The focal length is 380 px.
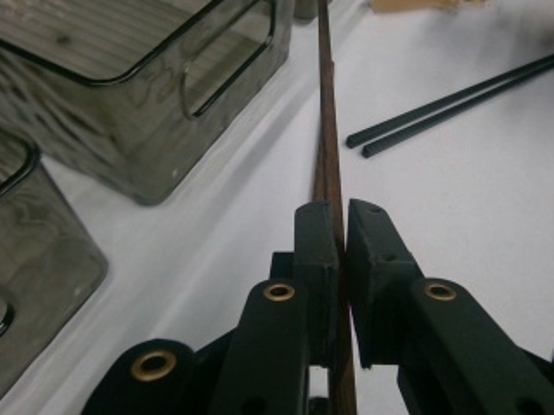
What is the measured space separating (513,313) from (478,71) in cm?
18.9

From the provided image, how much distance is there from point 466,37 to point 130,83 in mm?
279

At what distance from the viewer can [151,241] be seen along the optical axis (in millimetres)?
181

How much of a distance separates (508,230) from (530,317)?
0.158 feet

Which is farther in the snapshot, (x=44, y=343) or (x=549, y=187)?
(x=549, y=187)

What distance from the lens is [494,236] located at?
0.642ft

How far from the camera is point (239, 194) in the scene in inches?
7.81

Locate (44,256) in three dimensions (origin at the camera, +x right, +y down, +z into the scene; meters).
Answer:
(-0.076, 0.016, 0.129)

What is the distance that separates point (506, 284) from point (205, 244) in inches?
5.94

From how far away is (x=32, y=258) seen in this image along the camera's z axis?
0.407 feet

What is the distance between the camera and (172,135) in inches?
6.76

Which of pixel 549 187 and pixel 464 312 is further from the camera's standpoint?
pixel 549 187

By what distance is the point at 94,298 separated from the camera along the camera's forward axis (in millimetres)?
165

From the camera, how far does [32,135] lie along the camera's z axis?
0.622ft

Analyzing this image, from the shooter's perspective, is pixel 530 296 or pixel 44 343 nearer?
pixel 44 343

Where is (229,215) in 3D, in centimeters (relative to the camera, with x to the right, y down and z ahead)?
(-2.3, 0.4, 19.1)

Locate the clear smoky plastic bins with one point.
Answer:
[116,95]

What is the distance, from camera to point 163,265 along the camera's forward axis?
175mm
